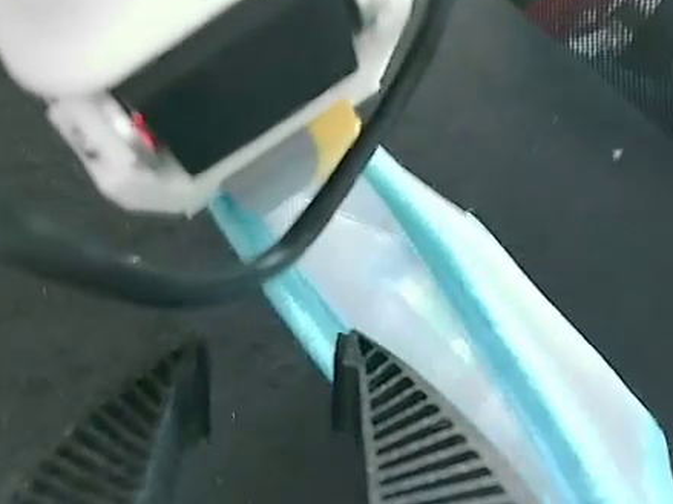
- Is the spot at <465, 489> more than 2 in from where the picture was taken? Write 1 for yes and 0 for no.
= 1
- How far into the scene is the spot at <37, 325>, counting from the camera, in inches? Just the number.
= 9.8
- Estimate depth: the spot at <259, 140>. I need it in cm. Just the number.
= 11.4
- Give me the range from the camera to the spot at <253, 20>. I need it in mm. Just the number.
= 97
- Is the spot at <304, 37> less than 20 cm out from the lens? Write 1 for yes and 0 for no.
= 1
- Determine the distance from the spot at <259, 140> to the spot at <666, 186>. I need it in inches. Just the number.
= 14.3
